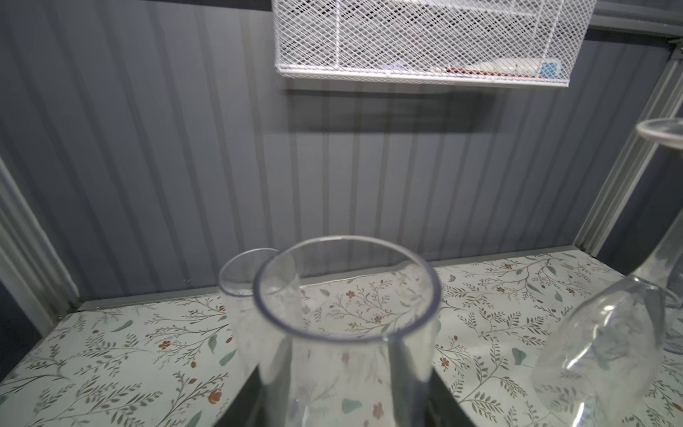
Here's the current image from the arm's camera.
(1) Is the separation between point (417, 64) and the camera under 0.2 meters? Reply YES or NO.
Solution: NO.
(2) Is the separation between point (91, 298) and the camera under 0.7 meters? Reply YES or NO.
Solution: YES.
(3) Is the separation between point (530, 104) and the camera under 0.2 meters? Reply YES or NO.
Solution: NO.
